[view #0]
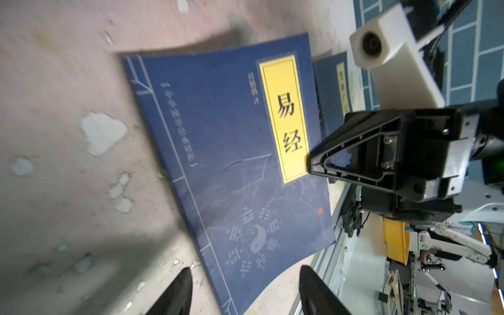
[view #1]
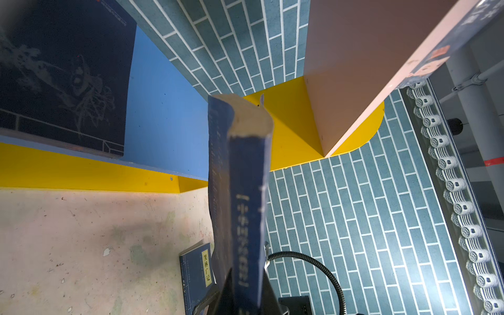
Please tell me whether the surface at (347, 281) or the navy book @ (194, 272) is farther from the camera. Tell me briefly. My answer is the surface at (347, 281).
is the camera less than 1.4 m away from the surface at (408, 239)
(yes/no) yes
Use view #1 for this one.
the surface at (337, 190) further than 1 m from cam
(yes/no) no
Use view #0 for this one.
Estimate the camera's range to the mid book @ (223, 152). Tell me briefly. It's 0.119 m away.
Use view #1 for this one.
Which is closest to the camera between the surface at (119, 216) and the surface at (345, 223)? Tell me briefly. The surface at (119, 216) is nearer the lens.
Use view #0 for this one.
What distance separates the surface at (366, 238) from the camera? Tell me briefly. That's 0.512 m.
